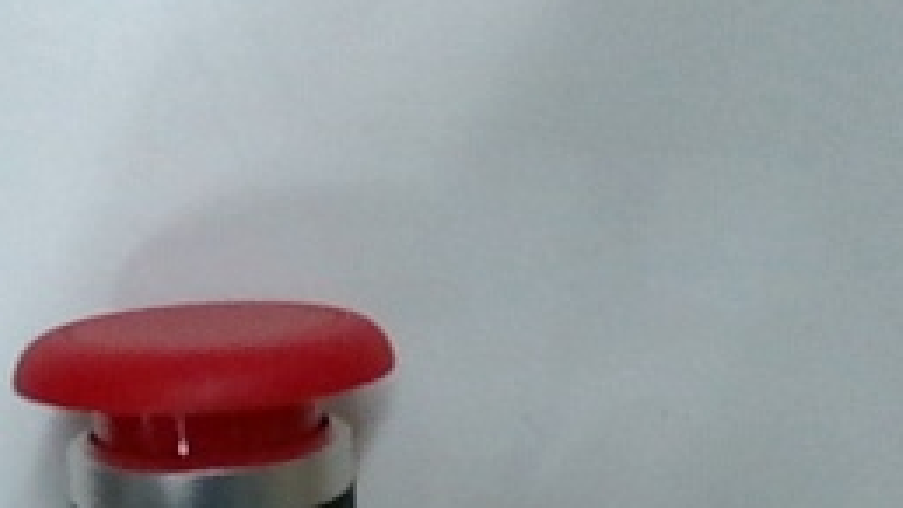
In this picture, how far from the camera is the red cap? Measure in inches. Roughly is fine. Just the number.
Answer:
5
